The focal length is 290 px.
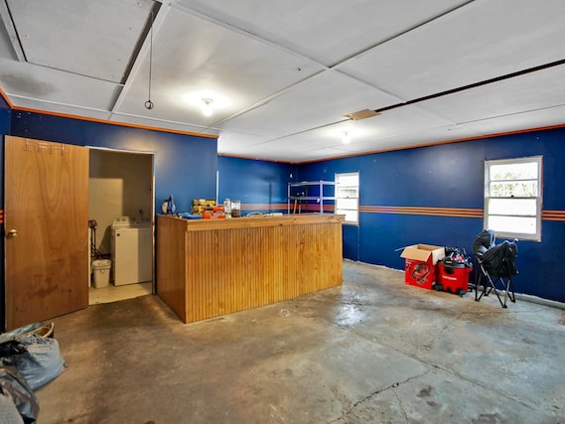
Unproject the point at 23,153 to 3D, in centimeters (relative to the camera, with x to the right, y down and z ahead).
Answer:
(-281, -64, 326)

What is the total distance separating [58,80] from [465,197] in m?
5.75

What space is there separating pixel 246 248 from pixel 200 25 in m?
2.52

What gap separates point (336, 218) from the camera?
469 centimetres

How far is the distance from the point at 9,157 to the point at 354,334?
4.10m

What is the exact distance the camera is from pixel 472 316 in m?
3.56

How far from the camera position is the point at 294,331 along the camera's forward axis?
313cm

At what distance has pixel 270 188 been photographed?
803 centimetres

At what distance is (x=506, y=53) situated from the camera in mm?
2048

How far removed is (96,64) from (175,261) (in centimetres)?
219

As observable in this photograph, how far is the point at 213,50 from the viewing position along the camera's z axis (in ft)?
6.90

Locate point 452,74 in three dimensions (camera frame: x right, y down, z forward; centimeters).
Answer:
(145, -117, 243)

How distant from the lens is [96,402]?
2.06m

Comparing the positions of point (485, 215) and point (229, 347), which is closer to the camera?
point (229, 347)

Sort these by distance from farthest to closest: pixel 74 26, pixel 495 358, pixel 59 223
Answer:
pixel 59 223 > pixel 495 358 > pixel 74 26

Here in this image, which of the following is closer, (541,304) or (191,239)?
(191,239)

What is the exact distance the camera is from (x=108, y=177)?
208 inches

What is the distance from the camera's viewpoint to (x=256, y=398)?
6.81 feet

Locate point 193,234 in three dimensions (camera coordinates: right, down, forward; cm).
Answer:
(-100, 26, 332)

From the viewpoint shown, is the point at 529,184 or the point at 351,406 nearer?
the point at 351,406

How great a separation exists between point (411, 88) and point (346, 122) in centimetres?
130

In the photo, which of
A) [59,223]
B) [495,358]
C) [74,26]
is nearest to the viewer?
[74,26]

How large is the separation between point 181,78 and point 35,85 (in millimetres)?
1509
